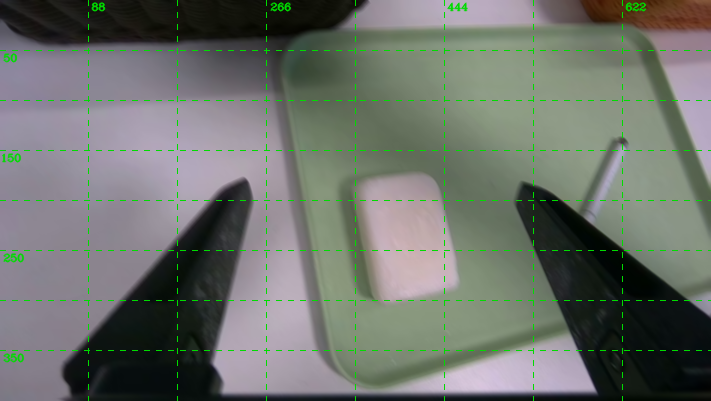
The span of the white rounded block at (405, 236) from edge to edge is 0.062 metres.
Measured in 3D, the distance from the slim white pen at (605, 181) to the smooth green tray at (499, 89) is 0.123 metres.
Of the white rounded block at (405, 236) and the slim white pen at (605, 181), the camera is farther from the slim white pen.
